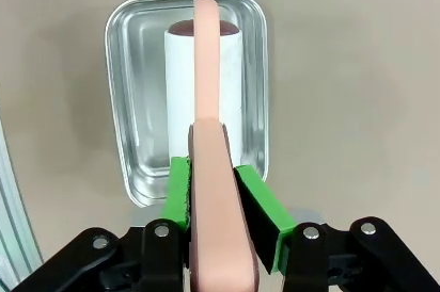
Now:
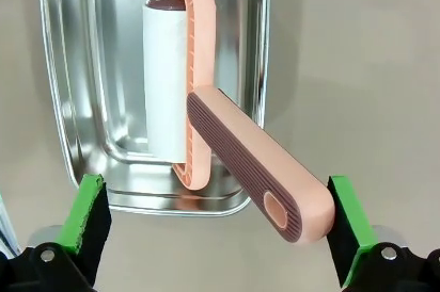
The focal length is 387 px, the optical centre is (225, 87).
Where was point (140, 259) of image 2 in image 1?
hidden
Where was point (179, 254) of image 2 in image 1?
hidden
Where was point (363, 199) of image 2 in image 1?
[333, 177]
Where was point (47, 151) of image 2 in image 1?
[83, 182]
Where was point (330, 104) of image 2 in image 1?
[300, 108]
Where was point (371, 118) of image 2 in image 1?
[329, 114]
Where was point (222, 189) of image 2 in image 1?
hidden
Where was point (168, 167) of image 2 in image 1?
hidden
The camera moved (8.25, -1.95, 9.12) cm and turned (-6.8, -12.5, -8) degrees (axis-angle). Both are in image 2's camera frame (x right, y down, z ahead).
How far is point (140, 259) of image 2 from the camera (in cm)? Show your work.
Same point in image 1: hidden, so can't triangulate
Estimated depth ~ 34.4 cm
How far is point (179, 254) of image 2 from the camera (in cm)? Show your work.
Same point in image 1: hidden, so can't triangulate
Estimated depth ~ 33.9 cm
